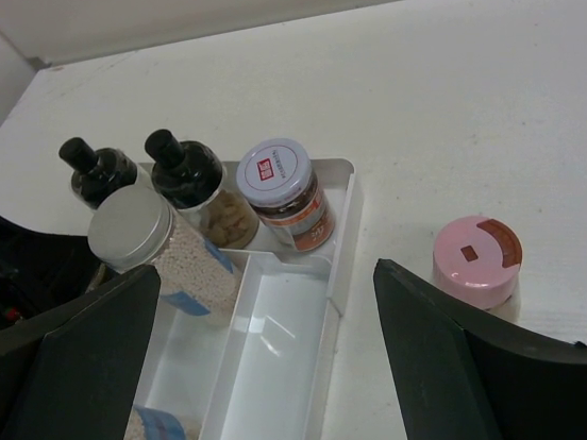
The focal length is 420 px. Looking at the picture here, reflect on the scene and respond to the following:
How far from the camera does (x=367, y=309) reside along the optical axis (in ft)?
1.148

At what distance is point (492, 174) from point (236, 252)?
24.0cm

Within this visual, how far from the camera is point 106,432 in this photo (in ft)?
0.336

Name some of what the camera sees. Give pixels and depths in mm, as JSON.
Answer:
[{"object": "pink-lidded jar", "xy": [478, 261], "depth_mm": 235}]

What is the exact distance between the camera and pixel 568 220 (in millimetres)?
338

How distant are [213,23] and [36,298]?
0.548 meters

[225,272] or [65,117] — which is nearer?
[225,272]

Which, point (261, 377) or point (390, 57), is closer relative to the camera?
point (261, 377)

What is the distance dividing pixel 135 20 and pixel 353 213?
1.851ft

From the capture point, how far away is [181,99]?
585 millimetres

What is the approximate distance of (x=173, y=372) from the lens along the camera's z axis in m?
0.370

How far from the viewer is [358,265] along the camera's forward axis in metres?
0.373

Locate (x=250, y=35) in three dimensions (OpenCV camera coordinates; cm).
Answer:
(-6.4, -27.3, 61.4)

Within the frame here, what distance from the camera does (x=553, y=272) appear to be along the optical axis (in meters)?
0.321

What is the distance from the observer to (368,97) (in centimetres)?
47.5

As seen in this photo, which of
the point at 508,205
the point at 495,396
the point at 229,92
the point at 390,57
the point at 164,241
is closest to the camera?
the point at 495,396

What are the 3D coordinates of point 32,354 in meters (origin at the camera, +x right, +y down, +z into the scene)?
(-0.047, 0.024, 0.073)

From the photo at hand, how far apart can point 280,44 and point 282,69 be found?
0.057 meters
